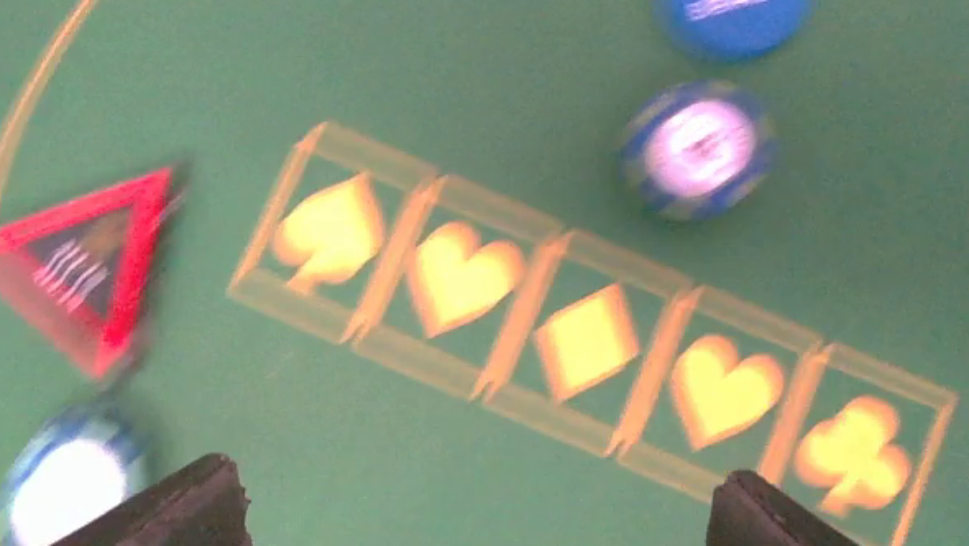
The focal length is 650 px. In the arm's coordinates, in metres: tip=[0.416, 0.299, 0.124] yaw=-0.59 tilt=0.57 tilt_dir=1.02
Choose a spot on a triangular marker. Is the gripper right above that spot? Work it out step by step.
Triangular marker: pixel (68, 265)
Spot straight below the gripper: (493, 421)
Offset right in the image ≈ -0.136 m
Offset up in the image ≈ 0.049 m
Image right, in the arm's axes = (cos(yaw), sin(yaw)) = (cos(-0.59), sin(-0.59)) = (0.831, -0.556)
Image up, in the arm's axes = (-sin(yaw), cos(yaw)) = (0.556, 0.831)
Move = offset right × image right + offset up × image up = -0.136 × (0.831, -0.556) + 0.049 × (0.556, 0.831) = (-0.086, 0.116) m
New position = tip + move = (0.416, 0.299) + (-0.086, 0.116) = (0.330, 0.415) m
Distance to move = √((-0.086)² + 0.116²) = 0.144 m
Lined up (within 0.02 m)? 0.144 ≥ 0.02, so no
